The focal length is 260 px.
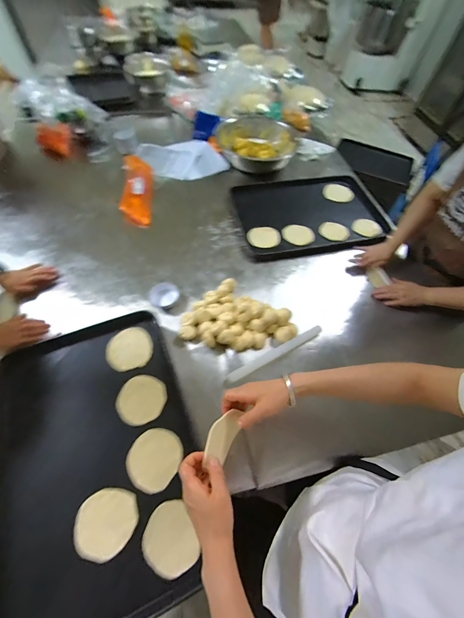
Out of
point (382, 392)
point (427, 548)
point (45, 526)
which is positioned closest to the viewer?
point (427, 548)

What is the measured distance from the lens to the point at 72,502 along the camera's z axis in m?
0.567

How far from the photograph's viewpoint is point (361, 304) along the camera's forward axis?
2.918 feet

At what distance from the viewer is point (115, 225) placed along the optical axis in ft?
3.198

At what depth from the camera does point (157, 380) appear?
0.650m

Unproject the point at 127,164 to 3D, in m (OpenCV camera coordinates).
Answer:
(-0.444, -0.611, 1.110)

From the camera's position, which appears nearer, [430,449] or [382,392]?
[382,392]

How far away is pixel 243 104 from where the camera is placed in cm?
141.7

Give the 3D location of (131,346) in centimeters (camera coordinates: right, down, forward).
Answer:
(-26.2, 9.8, 68.0)

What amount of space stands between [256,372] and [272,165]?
3.011 ft

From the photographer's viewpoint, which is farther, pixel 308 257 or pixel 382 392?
pixel 308 257

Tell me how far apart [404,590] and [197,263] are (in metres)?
0.795

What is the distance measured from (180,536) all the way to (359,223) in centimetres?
113.8

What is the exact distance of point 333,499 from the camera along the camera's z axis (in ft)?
1.510

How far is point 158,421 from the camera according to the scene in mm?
616

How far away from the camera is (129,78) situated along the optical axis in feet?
4.775

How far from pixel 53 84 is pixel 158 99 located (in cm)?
52.8

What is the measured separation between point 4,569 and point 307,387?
0.619 metres

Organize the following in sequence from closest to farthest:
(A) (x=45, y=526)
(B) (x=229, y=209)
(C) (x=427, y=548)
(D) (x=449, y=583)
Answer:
(D) (x=449, y=583), (C) (x=427, y=548), (A) (x=45, y=526), (B) (x=229, y=209)

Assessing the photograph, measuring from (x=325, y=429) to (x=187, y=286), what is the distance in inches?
25.28

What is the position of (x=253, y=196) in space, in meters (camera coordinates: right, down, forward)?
(0.091, -0.479, 1.116)

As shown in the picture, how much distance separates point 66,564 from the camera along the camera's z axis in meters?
0.496

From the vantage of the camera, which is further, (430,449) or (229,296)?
(229,296)
